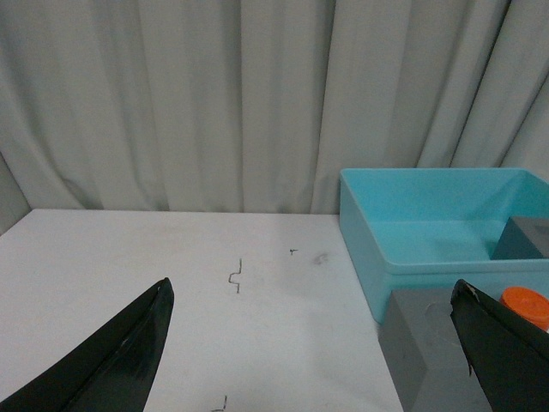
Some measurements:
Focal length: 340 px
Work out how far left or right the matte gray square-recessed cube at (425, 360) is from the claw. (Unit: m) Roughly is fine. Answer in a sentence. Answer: The TCP must translate sideways to align with the matte gray square-recessed cube at (425, 360), by 0.12 m to the right.
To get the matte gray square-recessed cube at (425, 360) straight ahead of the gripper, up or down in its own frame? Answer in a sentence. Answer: In gripper coordinates, pointing straight at the matte gray square-recessed cube at (425, 360) requires the gripper to move down.
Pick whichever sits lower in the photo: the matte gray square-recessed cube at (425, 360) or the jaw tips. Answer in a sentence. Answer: The matte gray square-recessed cube at (425, 360) is lower in the photo.
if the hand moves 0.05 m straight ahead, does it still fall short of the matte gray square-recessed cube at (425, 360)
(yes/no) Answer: Yes
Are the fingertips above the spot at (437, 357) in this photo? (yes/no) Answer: Yes.
